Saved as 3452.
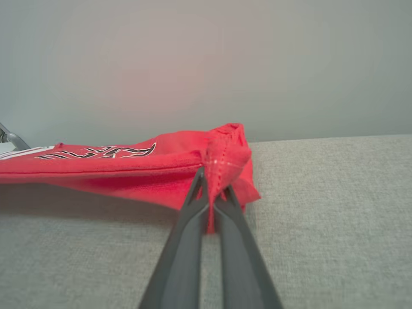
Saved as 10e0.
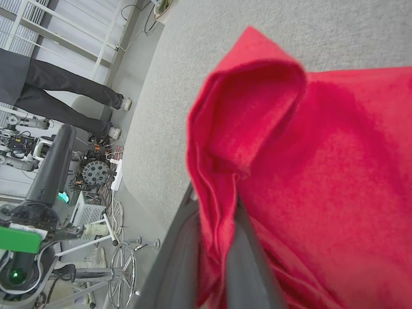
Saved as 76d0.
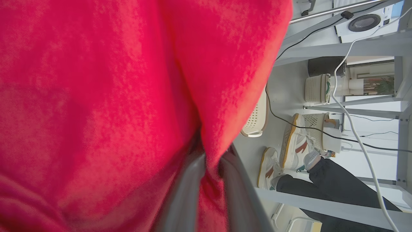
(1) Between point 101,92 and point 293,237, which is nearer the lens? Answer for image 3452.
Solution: Point 293,237.
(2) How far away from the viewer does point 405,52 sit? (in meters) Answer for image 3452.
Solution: About 0.291 m.
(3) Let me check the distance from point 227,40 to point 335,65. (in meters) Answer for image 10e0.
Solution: About 0.143 m.
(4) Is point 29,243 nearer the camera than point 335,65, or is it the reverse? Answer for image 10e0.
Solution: Point 335,65.
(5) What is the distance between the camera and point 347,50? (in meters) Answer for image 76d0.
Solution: About 0.529 m.
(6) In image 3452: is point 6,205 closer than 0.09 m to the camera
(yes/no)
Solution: No.
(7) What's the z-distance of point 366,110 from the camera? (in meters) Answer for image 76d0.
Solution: About 1.050 m.
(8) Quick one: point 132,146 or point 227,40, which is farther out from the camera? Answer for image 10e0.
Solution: Point 132,146.
